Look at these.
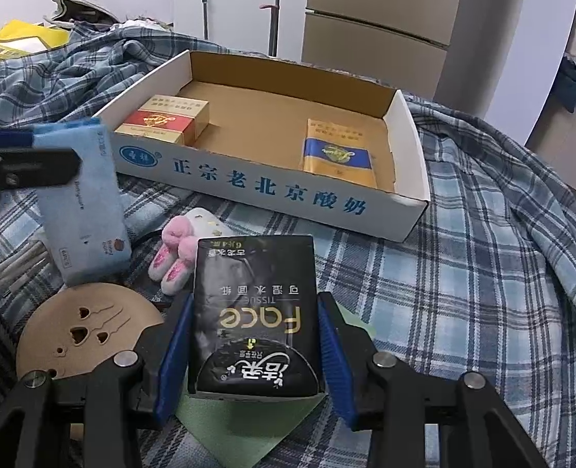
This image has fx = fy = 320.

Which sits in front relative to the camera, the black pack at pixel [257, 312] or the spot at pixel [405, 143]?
The black pack at pixel [257, 312]
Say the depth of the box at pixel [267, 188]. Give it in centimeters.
19.3 cm
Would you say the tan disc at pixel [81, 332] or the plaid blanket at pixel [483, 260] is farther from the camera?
The plaid blanket
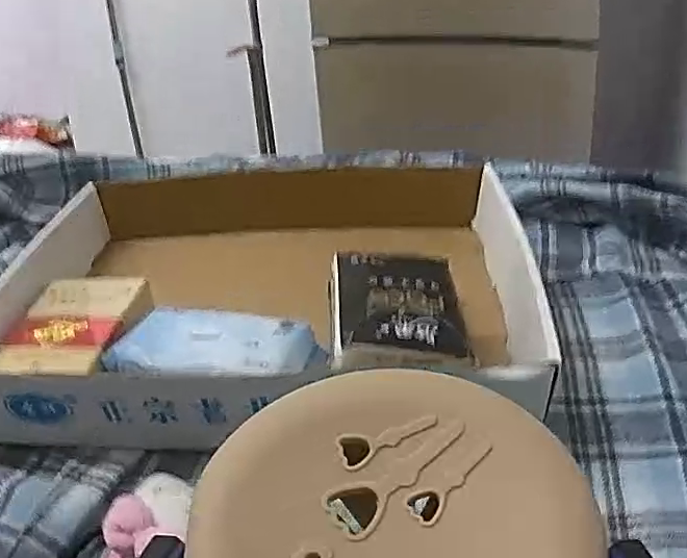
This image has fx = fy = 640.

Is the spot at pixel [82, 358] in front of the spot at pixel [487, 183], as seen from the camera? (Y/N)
Y
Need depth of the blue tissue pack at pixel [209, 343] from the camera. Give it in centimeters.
24.7 cm
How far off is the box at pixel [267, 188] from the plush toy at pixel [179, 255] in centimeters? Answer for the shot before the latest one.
7.0 cm
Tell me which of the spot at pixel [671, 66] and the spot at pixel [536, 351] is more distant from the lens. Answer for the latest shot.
The spot at pixel [671, 66]
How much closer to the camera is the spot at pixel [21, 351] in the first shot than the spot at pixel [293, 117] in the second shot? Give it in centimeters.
164.1 cm
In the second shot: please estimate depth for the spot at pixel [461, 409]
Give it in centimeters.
11.8 cm
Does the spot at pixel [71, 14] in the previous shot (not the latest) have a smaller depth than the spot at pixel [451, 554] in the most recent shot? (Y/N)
N
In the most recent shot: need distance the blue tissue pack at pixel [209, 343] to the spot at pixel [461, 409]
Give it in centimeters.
14.9 cm
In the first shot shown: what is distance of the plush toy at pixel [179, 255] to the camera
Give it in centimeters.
15.3 cm
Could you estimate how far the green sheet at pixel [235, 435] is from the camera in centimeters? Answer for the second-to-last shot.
11.5 cm
